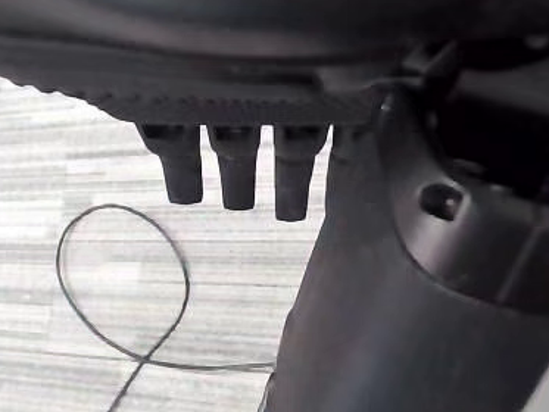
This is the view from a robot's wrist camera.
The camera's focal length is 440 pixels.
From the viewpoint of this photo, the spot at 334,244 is 8.7 centimetres away.
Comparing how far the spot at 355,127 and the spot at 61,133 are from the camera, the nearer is the spot at 355,127.
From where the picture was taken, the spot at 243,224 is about 68.4 centimetres away.
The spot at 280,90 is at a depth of 6.8 centimetres.
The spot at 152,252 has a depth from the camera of 72.2 centimetres.
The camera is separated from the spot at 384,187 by 6.8 centimetres.
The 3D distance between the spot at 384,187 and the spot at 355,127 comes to 1.7 centimetres.
